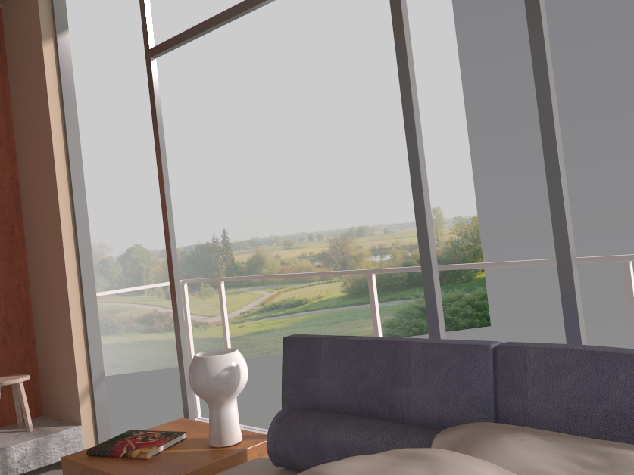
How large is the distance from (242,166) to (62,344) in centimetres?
1712

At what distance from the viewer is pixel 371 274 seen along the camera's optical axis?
3.64 meters

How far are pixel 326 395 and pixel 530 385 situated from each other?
0.72 m

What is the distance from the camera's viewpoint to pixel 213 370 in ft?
8.01

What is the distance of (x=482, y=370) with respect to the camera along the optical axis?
1.84 m

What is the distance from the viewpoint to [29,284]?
15.3 feet

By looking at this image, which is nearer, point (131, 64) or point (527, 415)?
point (527, 415)

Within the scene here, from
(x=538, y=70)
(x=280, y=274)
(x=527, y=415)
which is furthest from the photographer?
(x=280, y=274)

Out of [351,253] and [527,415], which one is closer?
[527,415]

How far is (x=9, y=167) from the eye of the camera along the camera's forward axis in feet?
15.1

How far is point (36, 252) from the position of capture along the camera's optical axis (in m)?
4.54

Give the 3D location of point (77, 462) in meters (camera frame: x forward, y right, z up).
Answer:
(2.50, -0.89, -0.83)

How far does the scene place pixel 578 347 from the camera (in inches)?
66.2

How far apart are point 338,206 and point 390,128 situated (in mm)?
3048

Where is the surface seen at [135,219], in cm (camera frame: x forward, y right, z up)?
(2086, -567, 56)

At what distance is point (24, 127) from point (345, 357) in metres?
3.34

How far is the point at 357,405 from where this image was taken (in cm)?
214

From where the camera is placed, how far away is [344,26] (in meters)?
21.6

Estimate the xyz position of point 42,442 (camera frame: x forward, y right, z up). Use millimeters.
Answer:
(4076, -1662, -1242)

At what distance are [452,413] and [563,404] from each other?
0.33 metres

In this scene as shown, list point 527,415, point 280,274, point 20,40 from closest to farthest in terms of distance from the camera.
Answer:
point 527,415, point 280,274, point 20,40

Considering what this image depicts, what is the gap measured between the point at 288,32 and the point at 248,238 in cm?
677

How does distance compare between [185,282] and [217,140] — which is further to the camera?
[217,140]
